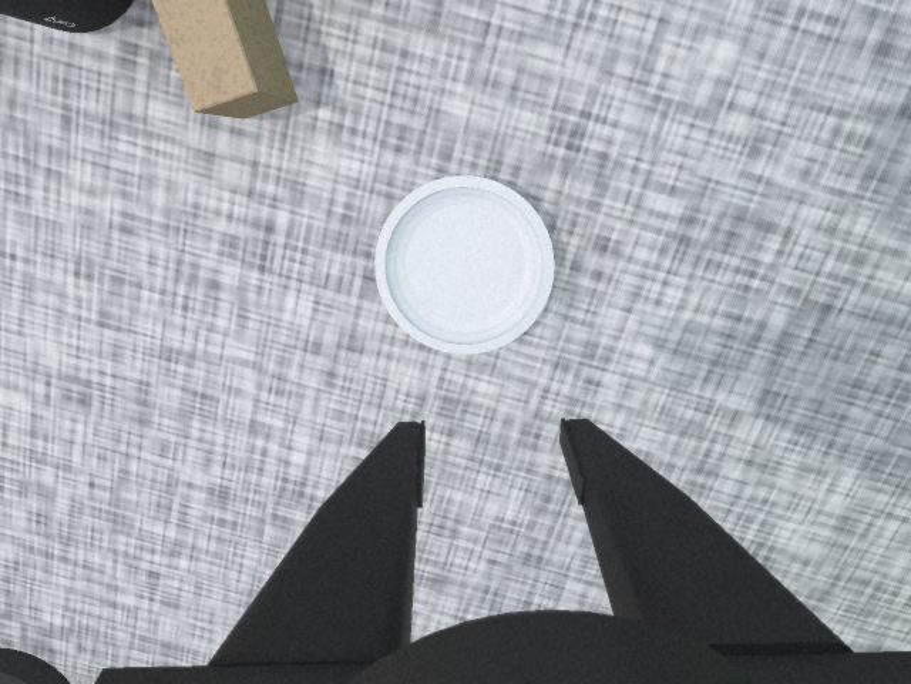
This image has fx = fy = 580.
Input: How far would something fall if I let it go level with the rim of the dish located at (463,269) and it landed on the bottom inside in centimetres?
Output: 1.0 centimeters
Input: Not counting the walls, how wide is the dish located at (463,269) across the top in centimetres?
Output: 7.6 centimeters
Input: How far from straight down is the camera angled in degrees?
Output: 18°
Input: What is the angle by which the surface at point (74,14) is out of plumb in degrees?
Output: 0°
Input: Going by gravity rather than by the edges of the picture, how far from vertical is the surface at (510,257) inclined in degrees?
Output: 90°
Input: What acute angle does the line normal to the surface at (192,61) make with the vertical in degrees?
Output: 0°
